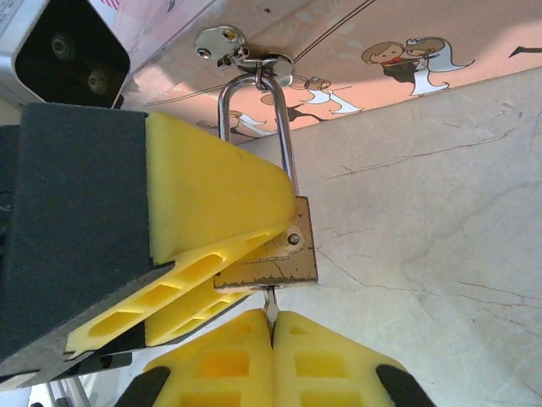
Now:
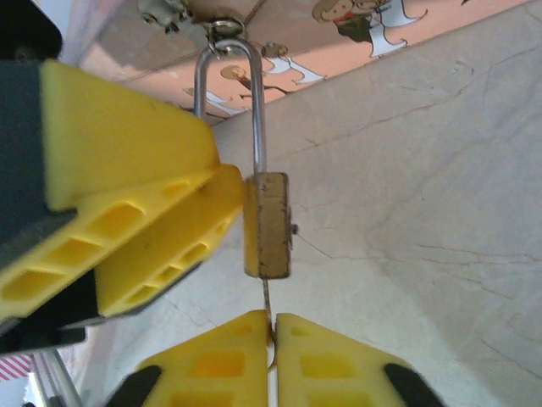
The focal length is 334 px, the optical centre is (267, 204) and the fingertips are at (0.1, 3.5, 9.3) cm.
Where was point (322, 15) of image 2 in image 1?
[371, 58]
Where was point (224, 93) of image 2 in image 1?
[260, 117]
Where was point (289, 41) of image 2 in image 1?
[333, 77]
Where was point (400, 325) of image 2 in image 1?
[437, 359]
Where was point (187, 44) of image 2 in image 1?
[235, 74]
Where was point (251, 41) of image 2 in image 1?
[296, 75]
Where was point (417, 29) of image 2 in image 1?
[461, 74]
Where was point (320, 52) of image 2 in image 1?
[362, 88]
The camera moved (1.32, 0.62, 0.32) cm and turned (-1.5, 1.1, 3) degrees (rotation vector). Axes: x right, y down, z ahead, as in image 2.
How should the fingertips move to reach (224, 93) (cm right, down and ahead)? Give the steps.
In image 1: (260, 117)
Lens distortion: small
Corrected for the turn = (260, 117) rotated by (1.5, -1.1, -3) degrees = (249, 108)
Shift in x = 249 - 224 = 25 px
Pixels from centre = 249 - 267 = -18 px
Depth = (focal length × move right - pixels from centre × move ahead) / shift = (334 × 1.32 - (-18) × 0.32) / 25 = (440.88 - (-5.76)) / 25 = 446.64 / 25 = 17.9 cm
Right of the camera = (x - centre x) × depth / focal length = (224 - 267) × 17.9 / 334 = -2.3 cm
Down from the camera = (y - centre y) × depth / focal length = (93 - 204) × 17.9 / 334 = -5.9 cm
Offset = (right, down, depth) - fingertips = (-2.3, -5.9, 17.9) - (0.1, 3.5, 9.3) = (-2.4, -9.4, 8.6) cm
Between the fingers? no
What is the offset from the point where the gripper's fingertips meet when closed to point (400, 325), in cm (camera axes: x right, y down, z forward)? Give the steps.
In image 1: (437, 359)
Lens distortion: small
Corrected for the turn = (437, 359) rotated by (1.5, -1.1, -3) degrees = (435, 338)
Shift in x = 435 - 400 = 35 px
Pixels from centre = 435 - 267 = 168 px
Depth = (focal length × move right - pixels from centre × move ahead) / shift = (334 × 1.32 - 168 × 0.32) / 35 = (440.88 - 53.76) / 35 = 387.12 / 35 = 11.1 cm
Right of the camera = (x - centre x) × depth / focal length = (400 - 267) × 11.1 / 334 = 4.4 cm
Down from the camera = (y - centre y) × depth / focal length = (325 - 204) × 11.1 / 334 = 4.0 cm
Offset = (right, down, depth) - fingertips = (4.4, 4.0, 11.1) - (0.1, 3.5, 9.3) = (4.3, 0.5, 1.8) cm
Between the fingers? maybe
